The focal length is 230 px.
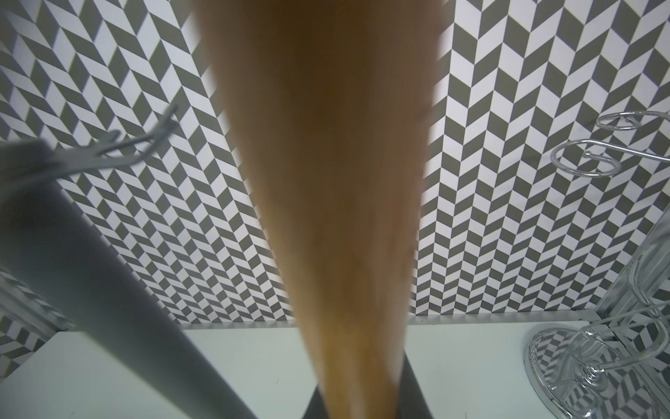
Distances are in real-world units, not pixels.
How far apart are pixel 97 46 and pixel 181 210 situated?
179mm

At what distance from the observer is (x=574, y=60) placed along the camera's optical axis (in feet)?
0.73

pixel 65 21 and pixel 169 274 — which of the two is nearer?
pixel 65 21

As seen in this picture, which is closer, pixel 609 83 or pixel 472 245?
pixel 609 83

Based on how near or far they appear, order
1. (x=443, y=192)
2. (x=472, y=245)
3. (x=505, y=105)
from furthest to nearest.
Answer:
(x=472, y=245) > (x=443, y=192) > (x=505, y=105)

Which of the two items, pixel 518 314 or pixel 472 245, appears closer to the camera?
pixel 472 245

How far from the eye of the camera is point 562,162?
27.5 centimetres

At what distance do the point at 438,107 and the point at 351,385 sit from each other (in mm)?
256

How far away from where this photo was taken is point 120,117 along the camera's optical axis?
0.27 metres

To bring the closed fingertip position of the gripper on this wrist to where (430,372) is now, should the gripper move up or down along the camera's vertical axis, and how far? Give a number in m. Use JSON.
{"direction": "down", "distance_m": 0.183}

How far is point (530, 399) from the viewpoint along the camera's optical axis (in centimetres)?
33.1

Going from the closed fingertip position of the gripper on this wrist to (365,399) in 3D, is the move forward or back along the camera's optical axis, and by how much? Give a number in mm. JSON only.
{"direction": "back", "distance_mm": 29}

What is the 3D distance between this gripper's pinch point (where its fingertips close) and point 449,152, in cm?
24.5

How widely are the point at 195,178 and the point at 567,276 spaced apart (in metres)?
0.56

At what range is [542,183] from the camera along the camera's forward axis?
289mm

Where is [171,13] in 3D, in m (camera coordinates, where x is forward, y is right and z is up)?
(0.215, -0.160, 0.173)

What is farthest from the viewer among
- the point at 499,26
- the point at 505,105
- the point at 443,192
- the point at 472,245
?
the point at 472,245

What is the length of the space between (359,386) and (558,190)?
13.93 inches

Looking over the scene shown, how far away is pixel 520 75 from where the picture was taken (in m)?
0.23

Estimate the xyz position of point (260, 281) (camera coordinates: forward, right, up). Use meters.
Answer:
(0.403, -0.146, -0.106)

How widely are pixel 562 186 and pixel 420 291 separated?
23.6cm

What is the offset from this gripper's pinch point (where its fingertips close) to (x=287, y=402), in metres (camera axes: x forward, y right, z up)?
(0.269, -0.095, -0.218)

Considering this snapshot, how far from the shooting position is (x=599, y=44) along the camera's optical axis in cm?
21.6

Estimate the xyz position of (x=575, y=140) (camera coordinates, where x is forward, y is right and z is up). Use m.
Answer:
(0.262, 0.258, 0.080)

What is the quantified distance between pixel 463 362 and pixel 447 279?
132mm

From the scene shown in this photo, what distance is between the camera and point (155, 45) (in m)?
0.23

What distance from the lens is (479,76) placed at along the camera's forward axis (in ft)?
0.76
